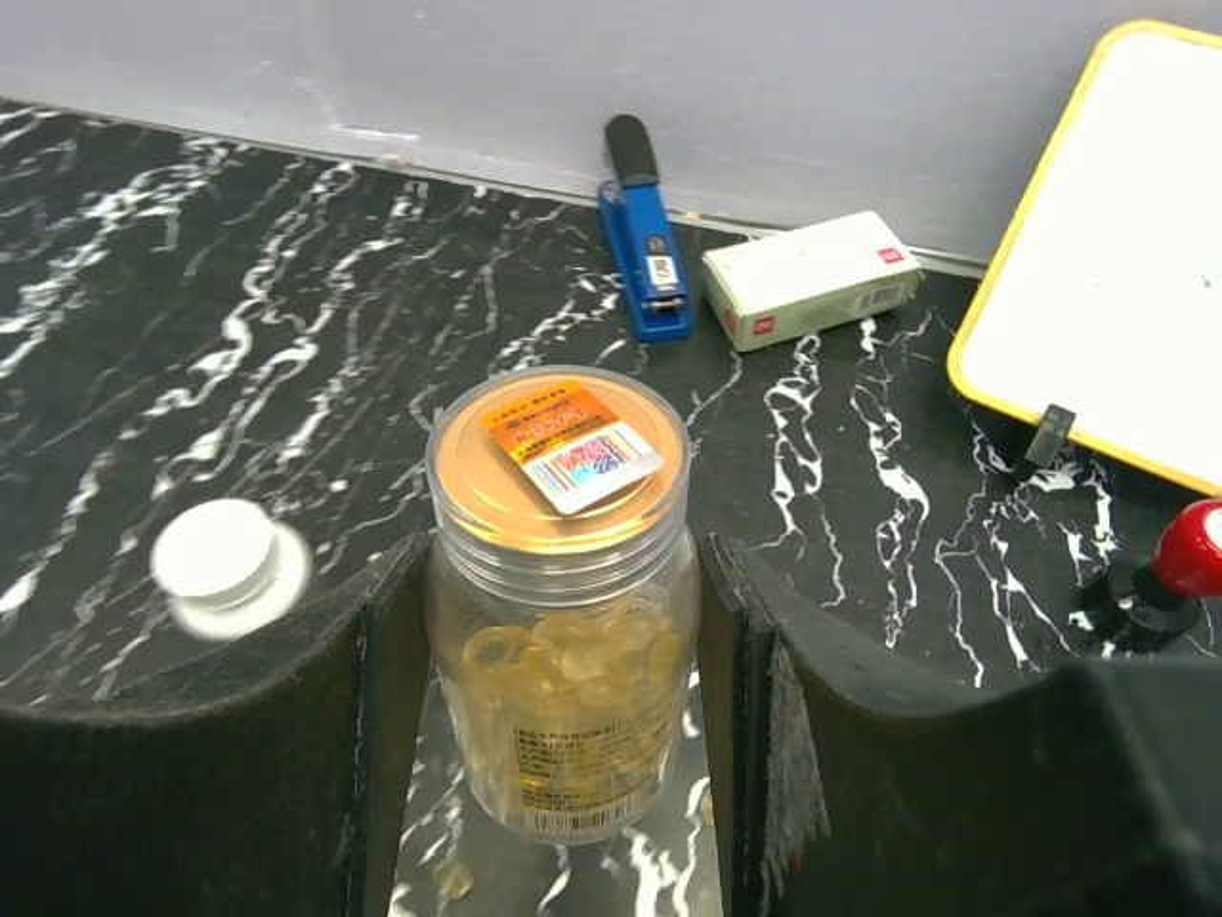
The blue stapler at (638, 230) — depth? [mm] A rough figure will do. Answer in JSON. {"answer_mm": 435}
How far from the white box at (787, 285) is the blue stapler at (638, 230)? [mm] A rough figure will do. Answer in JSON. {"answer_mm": 91}
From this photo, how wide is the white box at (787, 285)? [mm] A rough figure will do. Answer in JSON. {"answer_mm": 60}
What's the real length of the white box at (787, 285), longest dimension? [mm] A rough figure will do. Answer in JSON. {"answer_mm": 117}
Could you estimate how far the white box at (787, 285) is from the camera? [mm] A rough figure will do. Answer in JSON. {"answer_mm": 420}
